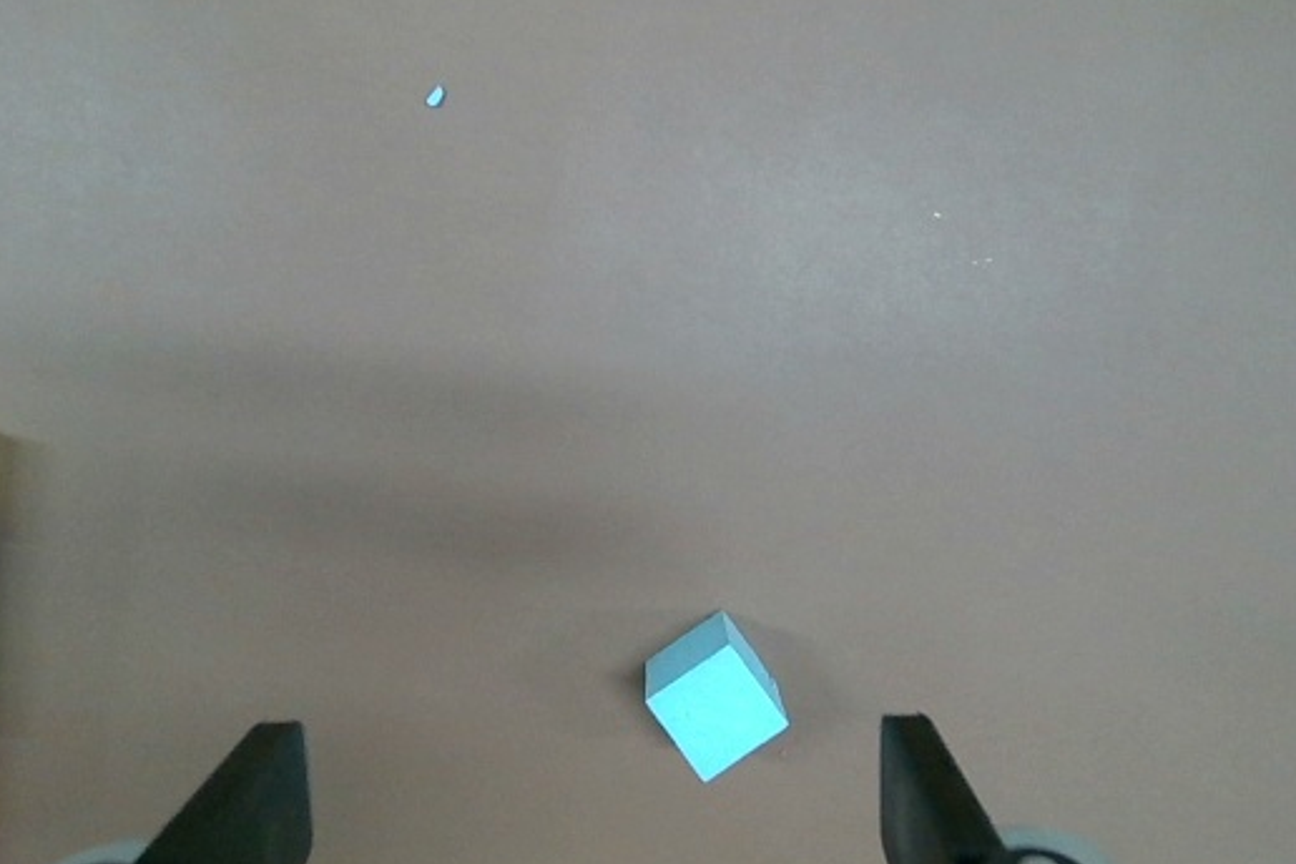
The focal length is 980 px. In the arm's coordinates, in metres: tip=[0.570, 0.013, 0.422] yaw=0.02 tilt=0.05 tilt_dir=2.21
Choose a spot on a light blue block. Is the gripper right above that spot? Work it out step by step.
Light blue block: pixel (714, 699)
Where the gripper would land: (659, 424)
Error right in the picture ≈ 0.031 m
Error up in the picture ≈ -0.147 m
Picture right, in the arm's axes = (cos(yaw), sin(yaw)) = (cos(0.02), sin(0.02)) = (1.000, 0.020)
Picture up, in the arm's axes = (-sin(yaw), cos(yaw)) = (-0.020, 1.000)
Move = error right * picture right + error up * picture up = 0.031 * (1.000, 0.020) + (-0.147) * (-0.020, 1.000) = (0.034, -0.146) m
New position = tip + move = (0.570, 0.013) + (0.034, -0.146) = (0.604, -0.133) m
Length of the move = sqrt(0.034^2 + (-0.146)^2) = 0.150 m
Lined up (within 0.02 m)? 0.150 >= 0.02, so no
